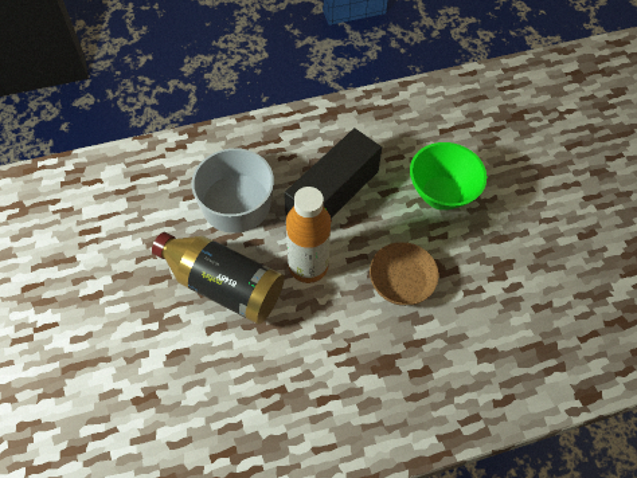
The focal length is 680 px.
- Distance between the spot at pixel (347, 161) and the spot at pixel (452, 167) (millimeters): 144
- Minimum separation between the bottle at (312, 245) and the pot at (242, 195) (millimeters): 54
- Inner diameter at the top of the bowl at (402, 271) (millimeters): 79
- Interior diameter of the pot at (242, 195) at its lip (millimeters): 94
